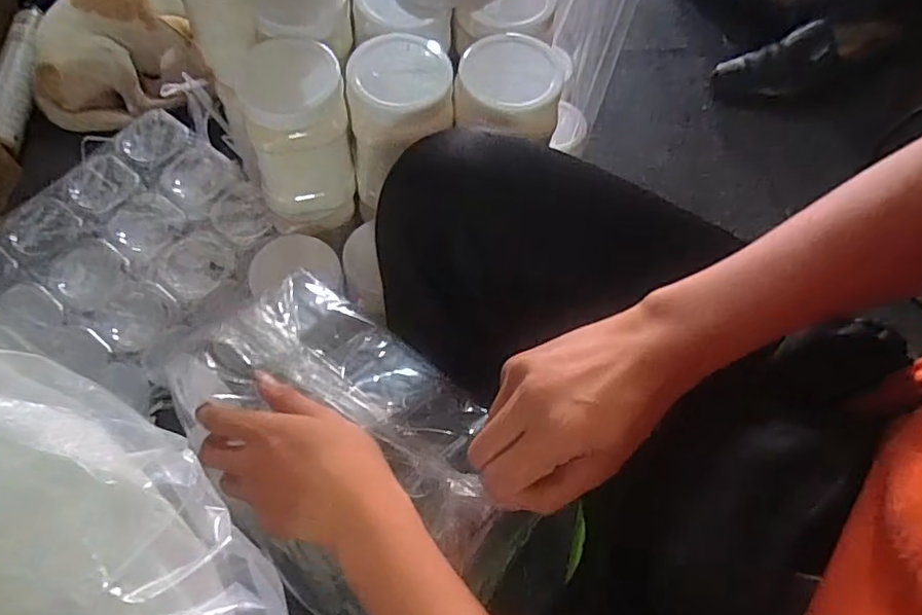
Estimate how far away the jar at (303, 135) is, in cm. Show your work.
Edge pixels: (283, 37), (309, 232)
Real size ≈ 19.1 cm
Apparent size = √((309 − 283)² + (232 − 37)²) = 197 px
Focal length ≈ 590 px
Depth = focal length × real size ÷ apparent size = 590 × 19.1 ÷ 197 = 57.2 cm
